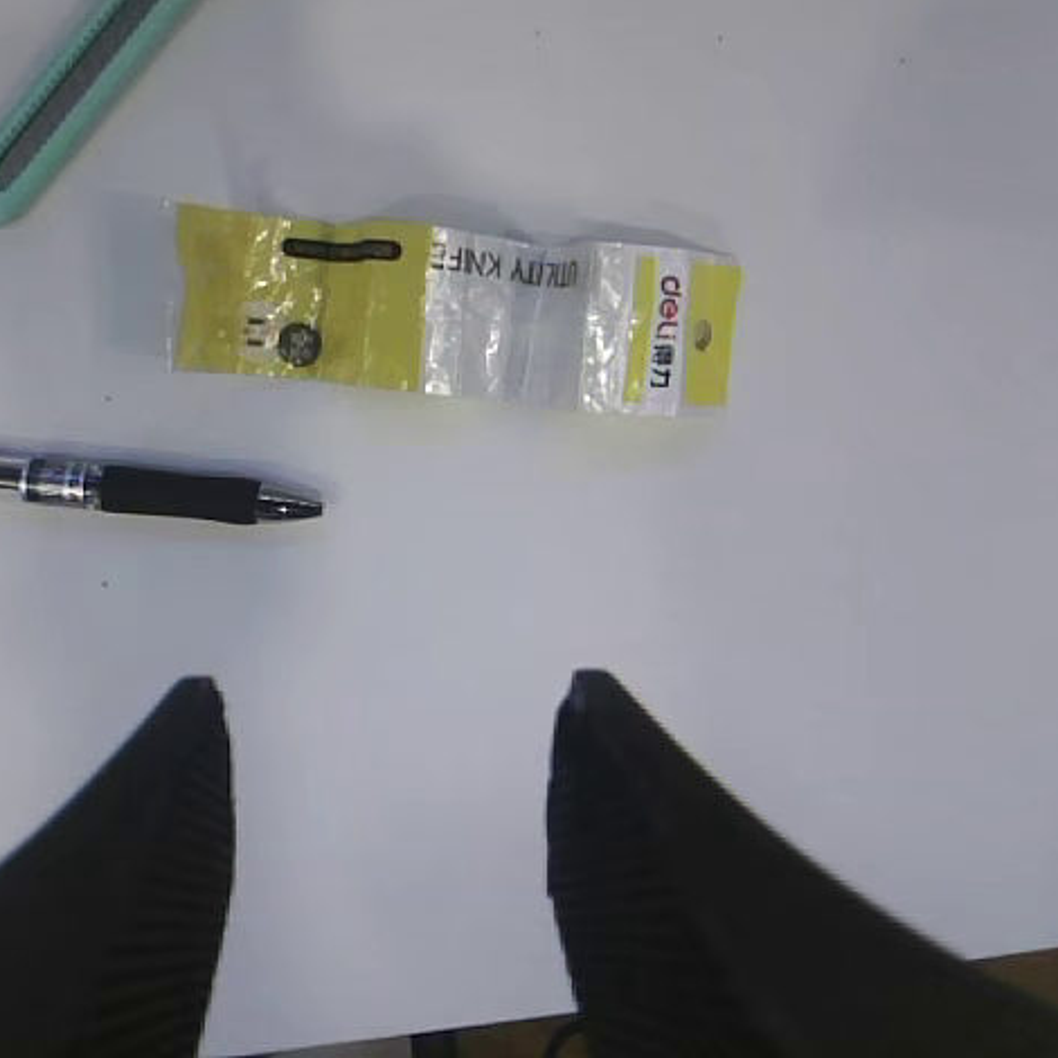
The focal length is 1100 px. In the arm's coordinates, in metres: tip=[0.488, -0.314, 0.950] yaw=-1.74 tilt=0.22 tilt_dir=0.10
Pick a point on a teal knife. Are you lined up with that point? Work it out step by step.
Teal knife: pixel (111, 50)
Where the gripper would land: (407, 447)
Offset right in the image ≈ -0.070 m
Offset up in the image ≈ 0.093 m
Image right, in the arm's axes = (cos(yaw), sin(yaw)) = (cos(-1.74), sin(-1.74)) = (-0.168, -0.986)
Image up, in the arm's axes = (-sin(yaw), cos(yaw)) = (0.986, -0.168)
Move = offset right × image right + offset up × image up = -0.070 × (-0.168, -0.986) + 0.093 × (0.986, -0.168) = (0.103, 0.053) m
Target = tip + move = (0.488, -0.314) + (0.103, 0.053) = (0.591, -0.261) m
Length of the move = √(0.103² + 0.053²) = 0.116 m
Lined up (within 0.02 m)? 0.116 ≥ 0.02, so no
